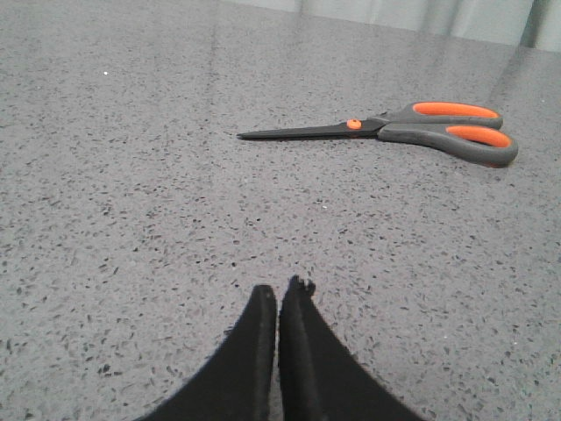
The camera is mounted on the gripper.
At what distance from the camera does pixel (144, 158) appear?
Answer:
Roughly 23.7 cm.
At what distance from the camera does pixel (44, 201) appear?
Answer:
Roughly 19.8 cm.
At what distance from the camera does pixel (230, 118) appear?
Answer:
Roughly 29.1 cm.
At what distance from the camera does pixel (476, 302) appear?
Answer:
Roughly 18.6 cm.
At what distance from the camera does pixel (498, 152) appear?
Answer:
Roughly 28.4 cm.
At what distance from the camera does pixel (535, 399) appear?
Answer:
Roughly 15.2 cm.
